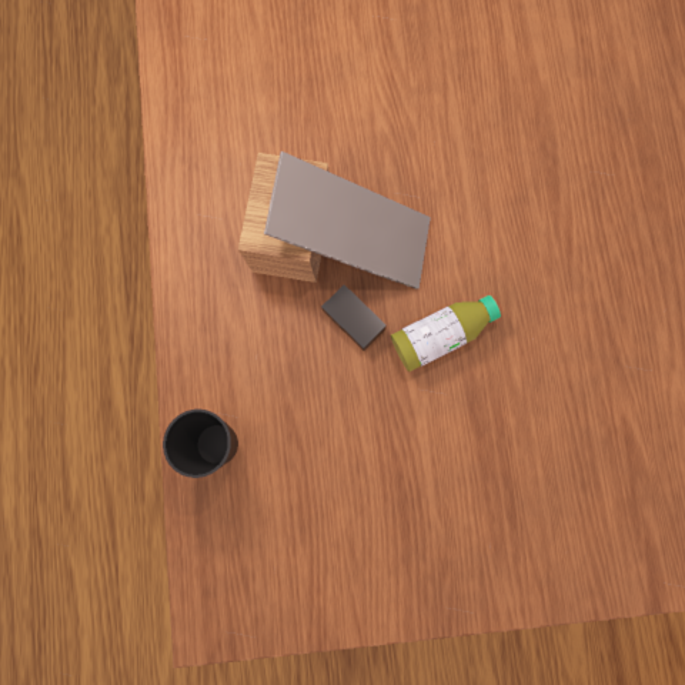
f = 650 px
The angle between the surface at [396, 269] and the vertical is 54°.
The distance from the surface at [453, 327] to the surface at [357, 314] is 0.115 meters.
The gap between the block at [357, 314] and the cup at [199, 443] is 0.174 meters.
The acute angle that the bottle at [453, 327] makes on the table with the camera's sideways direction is 26°.
